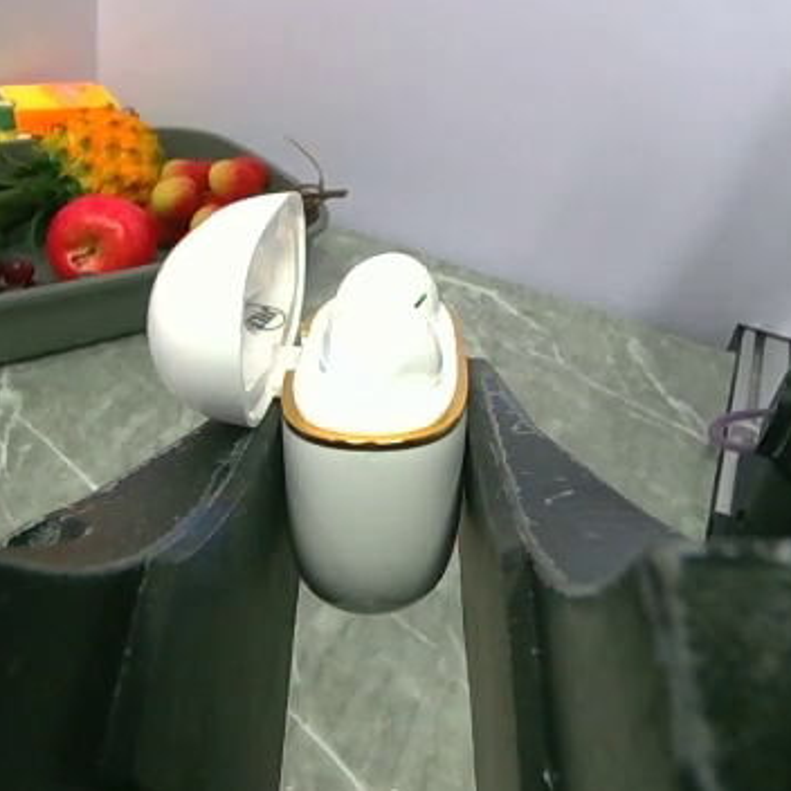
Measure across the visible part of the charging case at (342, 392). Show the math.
True size ≈ 5.5 cm
Edge pixels: (214, 214), (451, 544)
Size in the image = √((451 - 214)² + (544 - 214)²) = 406 px
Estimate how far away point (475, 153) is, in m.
0.823
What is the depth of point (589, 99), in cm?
76.4
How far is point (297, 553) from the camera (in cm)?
11.2
